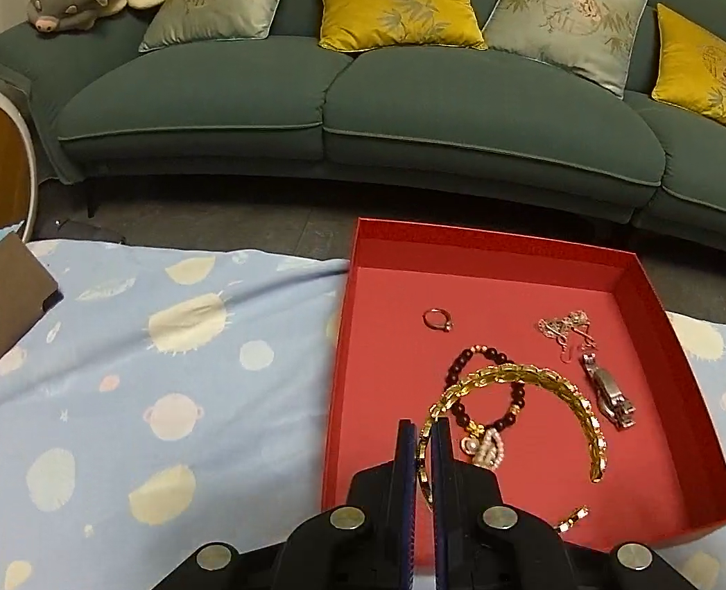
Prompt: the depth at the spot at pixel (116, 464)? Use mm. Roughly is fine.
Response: Depth: 227 millimetres.

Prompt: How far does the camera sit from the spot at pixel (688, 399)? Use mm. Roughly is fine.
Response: Around 223 millimetres.

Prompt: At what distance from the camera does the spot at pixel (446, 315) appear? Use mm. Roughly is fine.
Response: The depth is 318 millimetres.

